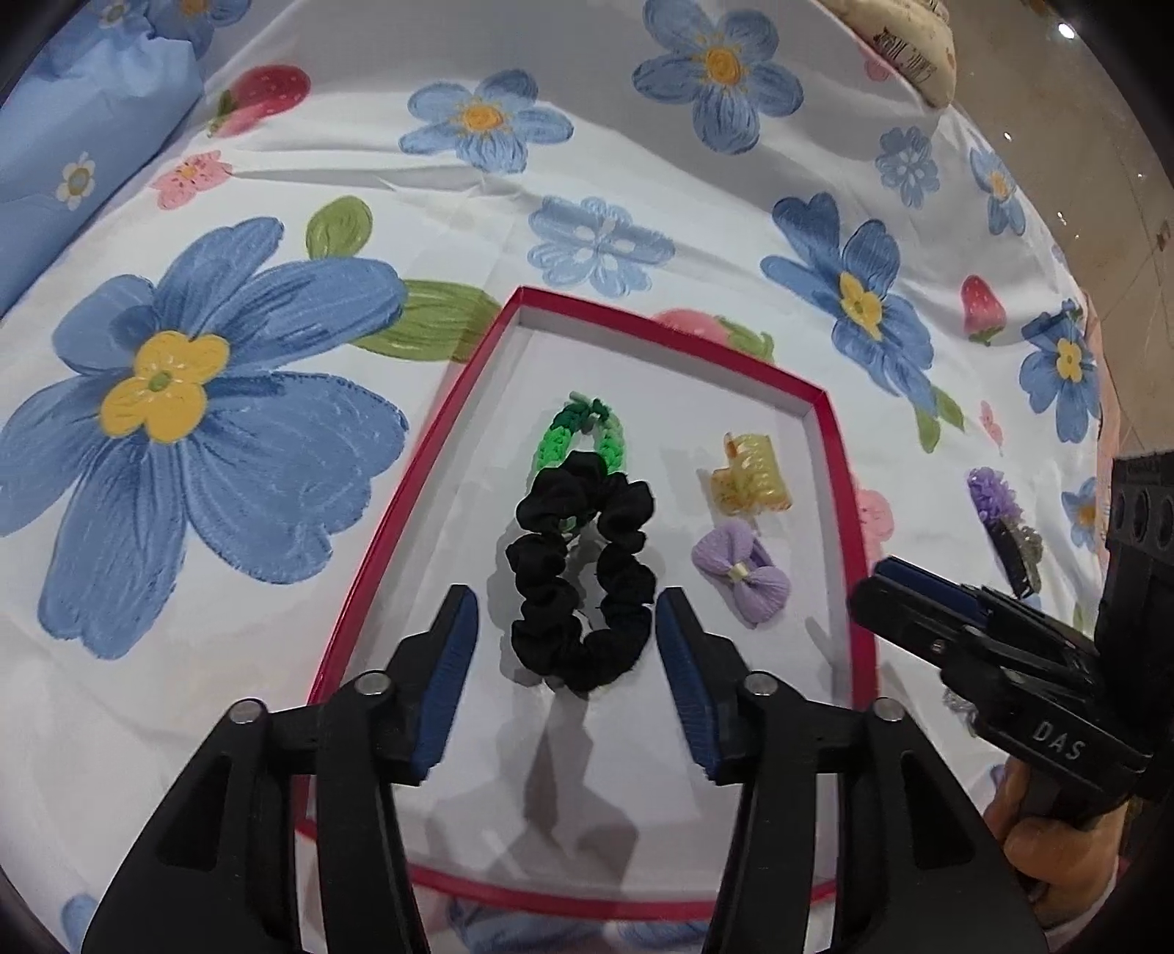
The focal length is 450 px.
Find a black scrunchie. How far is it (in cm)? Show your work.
Pixel: (577, 492)
Endpoints: (577, 451), (584, 691)
Span in the image = sqrt((584 - 577)^2 + (691 - 451)^2) = 240 px
True span: about 9.2 cm
Depth = focal length * true span / span in the image = 450 * 9.2 / 240 = 17.2 cm
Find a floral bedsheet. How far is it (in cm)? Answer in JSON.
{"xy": [226, 369], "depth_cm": 17.8}
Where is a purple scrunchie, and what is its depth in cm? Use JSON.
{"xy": [727, 551], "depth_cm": 19.4}
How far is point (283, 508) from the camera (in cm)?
15.8
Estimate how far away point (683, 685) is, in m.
0.084
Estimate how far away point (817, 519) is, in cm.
23.2
